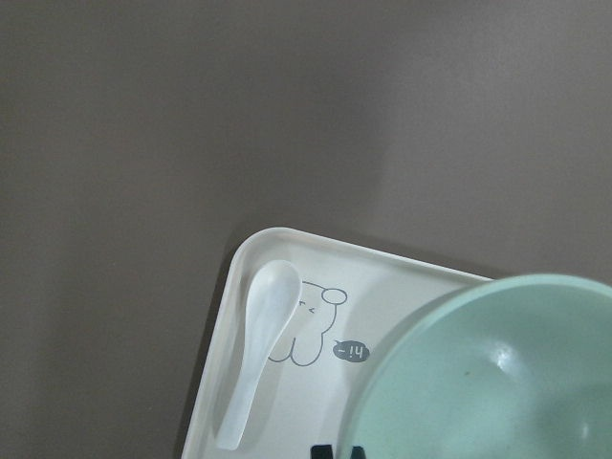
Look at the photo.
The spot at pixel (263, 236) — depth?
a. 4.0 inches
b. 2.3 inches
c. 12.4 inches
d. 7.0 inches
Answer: c
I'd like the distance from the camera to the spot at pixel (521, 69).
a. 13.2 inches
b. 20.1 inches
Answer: a
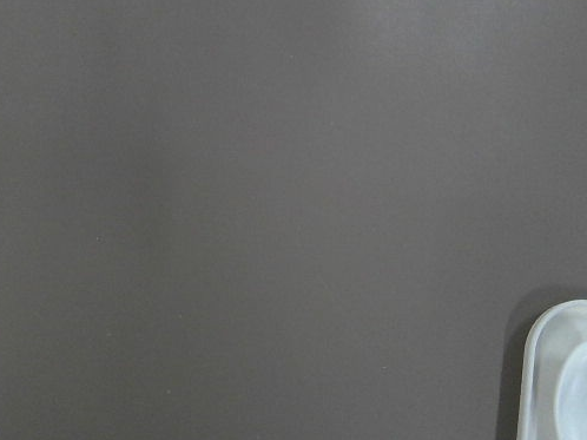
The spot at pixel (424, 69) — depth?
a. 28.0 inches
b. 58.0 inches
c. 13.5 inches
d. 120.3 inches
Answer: c
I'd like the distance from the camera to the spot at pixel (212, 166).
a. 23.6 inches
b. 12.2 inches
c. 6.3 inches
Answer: b
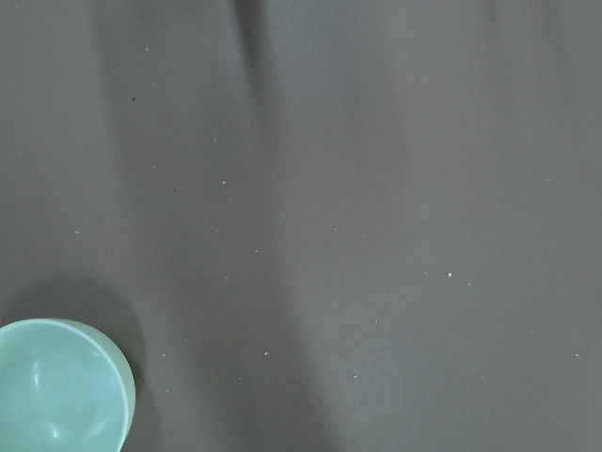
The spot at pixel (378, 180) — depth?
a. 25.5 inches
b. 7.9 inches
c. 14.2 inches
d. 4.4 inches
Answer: c
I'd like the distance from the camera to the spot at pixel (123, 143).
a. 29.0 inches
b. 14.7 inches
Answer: b
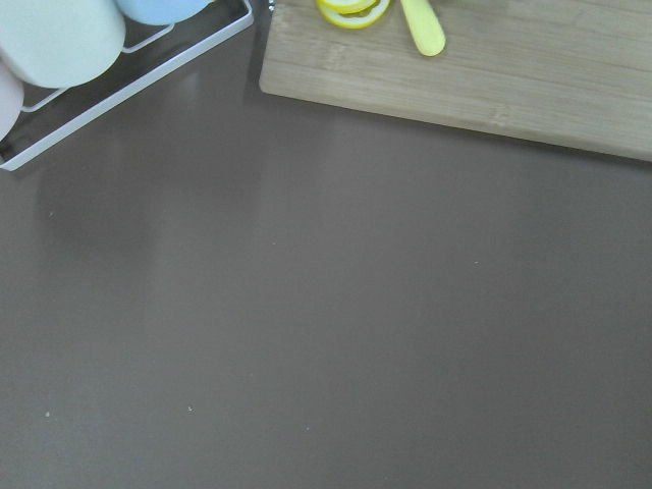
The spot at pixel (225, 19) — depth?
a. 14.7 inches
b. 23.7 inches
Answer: a
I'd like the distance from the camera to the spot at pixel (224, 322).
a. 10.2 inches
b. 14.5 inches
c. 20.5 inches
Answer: b
